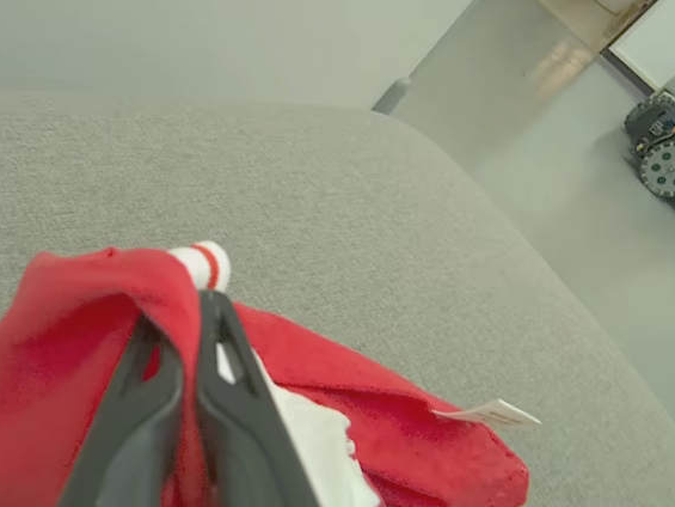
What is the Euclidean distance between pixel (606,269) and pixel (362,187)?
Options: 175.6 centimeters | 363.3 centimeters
175.6 centimeters

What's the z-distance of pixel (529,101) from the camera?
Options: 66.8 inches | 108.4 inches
108.4 inches

